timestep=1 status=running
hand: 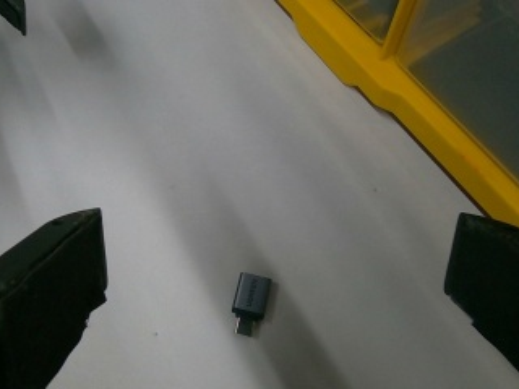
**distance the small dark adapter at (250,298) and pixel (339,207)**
64mm.

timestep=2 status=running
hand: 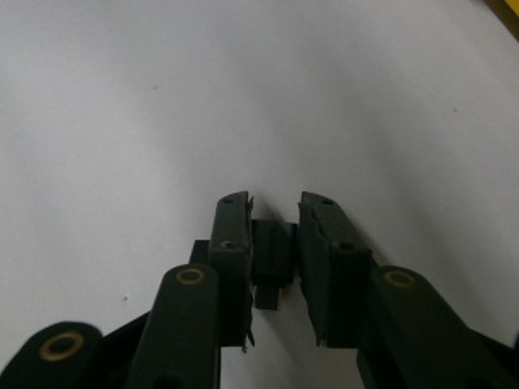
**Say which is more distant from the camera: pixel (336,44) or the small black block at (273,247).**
Pixel (336,44).

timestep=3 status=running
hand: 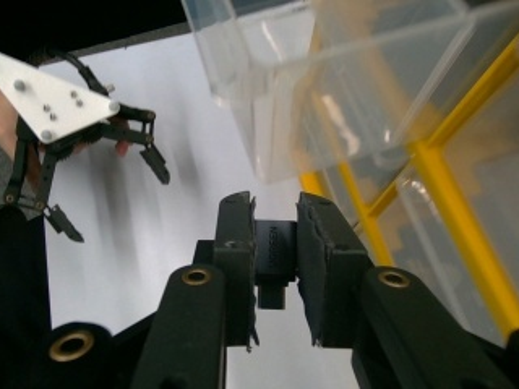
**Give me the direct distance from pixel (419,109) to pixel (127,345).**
137mm.

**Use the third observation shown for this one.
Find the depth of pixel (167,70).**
472mm.

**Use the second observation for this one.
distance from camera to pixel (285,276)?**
87mm.

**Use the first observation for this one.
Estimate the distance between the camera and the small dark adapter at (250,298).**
156mm.

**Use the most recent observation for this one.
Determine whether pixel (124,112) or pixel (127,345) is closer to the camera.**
Pixel (127,345).

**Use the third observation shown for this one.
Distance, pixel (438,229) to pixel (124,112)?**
275mm.

